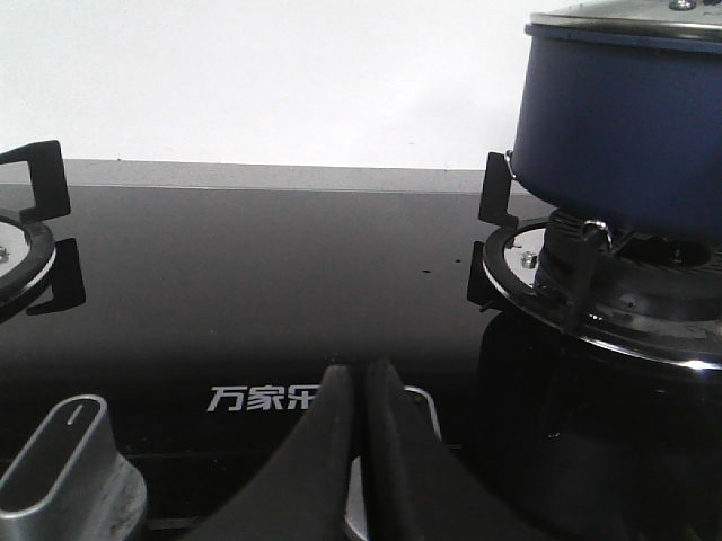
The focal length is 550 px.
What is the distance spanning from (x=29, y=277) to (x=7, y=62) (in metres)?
0.284

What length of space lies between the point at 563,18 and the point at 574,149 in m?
0.061

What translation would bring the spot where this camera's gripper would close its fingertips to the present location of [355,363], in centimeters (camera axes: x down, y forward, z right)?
(2.2, 14.7, -0.2)

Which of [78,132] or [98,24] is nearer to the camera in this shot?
[98,24]

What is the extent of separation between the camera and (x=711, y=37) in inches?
8.61

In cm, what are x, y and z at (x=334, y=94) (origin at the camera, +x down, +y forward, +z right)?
(-14.9, 53.9, -2.6)

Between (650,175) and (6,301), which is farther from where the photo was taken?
(6,301)

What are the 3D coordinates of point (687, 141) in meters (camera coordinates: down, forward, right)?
(-0.045, 0.237, 0.138)

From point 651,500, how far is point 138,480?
17.4cm

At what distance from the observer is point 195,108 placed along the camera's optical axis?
1.741ft

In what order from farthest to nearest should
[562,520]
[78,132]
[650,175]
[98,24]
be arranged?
[78,132], [98,24], [650,175], [562,520]

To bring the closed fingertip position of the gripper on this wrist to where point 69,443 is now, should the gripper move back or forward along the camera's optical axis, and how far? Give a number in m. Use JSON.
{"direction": "forward", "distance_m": 0.040}

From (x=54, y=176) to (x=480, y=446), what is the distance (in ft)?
0.998

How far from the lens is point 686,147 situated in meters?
0.238

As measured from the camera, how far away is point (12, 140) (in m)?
0.526

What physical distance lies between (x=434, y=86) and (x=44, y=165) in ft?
1.145

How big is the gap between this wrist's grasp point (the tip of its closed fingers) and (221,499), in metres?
0.101

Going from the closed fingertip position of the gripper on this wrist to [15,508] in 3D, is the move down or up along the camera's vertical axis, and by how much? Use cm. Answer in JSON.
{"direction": "down", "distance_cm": 3.0}

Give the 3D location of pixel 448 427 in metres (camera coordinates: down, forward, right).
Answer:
(0.073, 0.226, 0.035)

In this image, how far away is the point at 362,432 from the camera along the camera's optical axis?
10.3 centimetres

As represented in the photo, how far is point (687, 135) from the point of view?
23.6cm

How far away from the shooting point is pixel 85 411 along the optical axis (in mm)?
168

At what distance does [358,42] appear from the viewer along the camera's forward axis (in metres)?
0.520

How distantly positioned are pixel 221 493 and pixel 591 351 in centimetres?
18.9

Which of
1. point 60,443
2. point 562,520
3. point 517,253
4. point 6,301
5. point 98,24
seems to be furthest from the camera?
point 98,24

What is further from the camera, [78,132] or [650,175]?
[78,132]

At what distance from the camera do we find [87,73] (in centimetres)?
50.7
